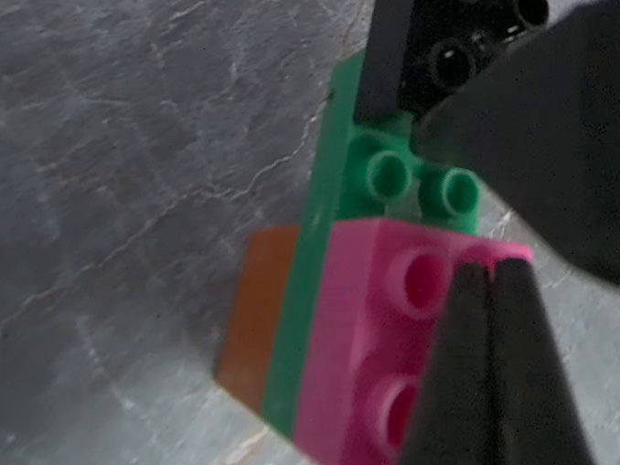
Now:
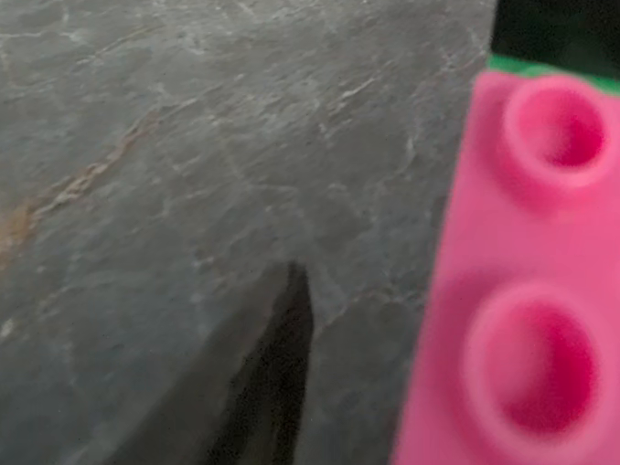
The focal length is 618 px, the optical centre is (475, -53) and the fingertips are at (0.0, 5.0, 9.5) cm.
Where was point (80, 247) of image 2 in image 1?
out of view
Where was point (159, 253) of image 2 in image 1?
[0, 160]
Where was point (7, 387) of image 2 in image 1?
out of view
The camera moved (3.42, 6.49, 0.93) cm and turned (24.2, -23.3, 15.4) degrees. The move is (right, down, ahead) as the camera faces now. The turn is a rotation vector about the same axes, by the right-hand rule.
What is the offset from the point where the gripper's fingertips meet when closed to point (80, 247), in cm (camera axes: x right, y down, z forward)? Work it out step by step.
Same point in image 1: out of view, so can't triangulate
Depth: about 11.8 cm
Right of the camera: about -7.6 cm
Down from the camera: about 5.4 cm
From the fingertips = (right, down, depth) - fingertips = (-7.6, 5.4, 11.8) - (0.0, 5.0, 9.5) = (-7.6, 0.4, 2.3) cm
Between the fingers? no
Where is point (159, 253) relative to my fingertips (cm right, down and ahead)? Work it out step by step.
Same point in image 1: (0, 160)
Lens distortion: small
Without the rotation = (0, 160) rotated by (-24.2, 23.3, -15.4) degrees = (349, 546)
Parallax in y = 546 - 253 = 293 px
Pixels from centre = 546 - (-53) = 599 px
Depth = (focal length * move down - pixels from centre * move ahead) / parallax = (618 * 6.49 - 599 * 0.93) / 293 = (4010.82 - 557.07) / 293 = 3453.75 / 293 = 11.8 cm
Right of the camera: about -6.1 cm
Down from the camera: about 5.5 cm
From the fingertips = (right, down, depth) - fingertips = (-6.1, 5.5, 11.8) - (0.0, 5.0, 9.5) = (-6.1, 0.5, 2.3) cm
Between the fingers? no
